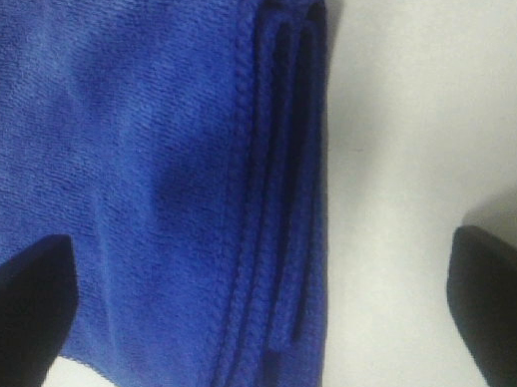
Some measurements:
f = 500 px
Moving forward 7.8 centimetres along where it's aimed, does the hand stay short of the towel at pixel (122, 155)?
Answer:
no
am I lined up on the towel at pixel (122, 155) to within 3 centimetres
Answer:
no
